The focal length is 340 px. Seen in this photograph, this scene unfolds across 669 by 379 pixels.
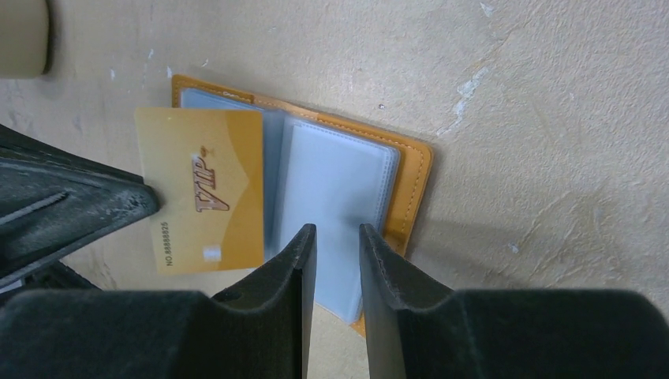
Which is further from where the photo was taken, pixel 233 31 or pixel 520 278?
pixel 233 31

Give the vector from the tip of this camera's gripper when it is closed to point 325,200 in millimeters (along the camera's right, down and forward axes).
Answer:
(-6, -13, 14)

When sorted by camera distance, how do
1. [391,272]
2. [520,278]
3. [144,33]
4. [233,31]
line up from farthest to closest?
1. [144,33]
2. [233,31]
3. [520,278]
4. [391,272]

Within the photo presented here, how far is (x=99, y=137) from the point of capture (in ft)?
0.946

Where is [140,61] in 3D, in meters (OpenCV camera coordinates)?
(-0.139, -0.092, 0.234)

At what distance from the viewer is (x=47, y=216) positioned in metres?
0.145

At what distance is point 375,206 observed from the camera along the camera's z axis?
5.89 inches

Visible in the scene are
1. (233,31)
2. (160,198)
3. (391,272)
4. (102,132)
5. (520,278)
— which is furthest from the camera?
(102,132)

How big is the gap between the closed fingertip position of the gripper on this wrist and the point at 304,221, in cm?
2.9

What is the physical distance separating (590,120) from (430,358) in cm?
10.7

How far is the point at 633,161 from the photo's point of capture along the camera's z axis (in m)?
0.109

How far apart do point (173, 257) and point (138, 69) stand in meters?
0.148

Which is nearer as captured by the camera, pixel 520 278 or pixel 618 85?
pixel 618 85

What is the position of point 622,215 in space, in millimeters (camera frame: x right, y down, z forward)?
(95, 7, 114)

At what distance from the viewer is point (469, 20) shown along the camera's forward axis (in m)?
0.124

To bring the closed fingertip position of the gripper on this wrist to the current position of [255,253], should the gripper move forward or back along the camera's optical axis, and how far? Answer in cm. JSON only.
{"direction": "forward", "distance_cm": 3.1}

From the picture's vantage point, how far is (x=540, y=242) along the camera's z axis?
12.9 cm

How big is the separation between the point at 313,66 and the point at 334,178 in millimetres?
55

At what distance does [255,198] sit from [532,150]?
0.404 feet

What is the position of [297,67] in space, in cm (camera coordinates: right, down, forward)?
(-2.2, -6.3, 16.8)

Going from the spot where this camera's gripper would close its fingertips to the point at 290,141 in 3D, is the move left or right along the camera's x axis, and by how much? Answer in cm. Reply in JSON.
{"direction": "left", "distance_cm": 2.3}

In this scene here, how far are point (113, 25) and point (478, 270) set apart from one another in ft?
0.928

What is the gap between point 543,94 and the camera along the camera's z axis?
0.117 m

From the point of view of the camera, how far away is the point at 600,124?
0.111 metres

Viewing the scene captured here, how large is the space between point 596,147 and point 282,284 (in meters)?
0.111

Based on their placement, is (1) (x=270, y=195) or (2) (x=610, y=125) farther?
(1) (x=270, y=195)

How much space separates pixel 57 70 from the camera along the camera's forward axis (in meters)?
0.300
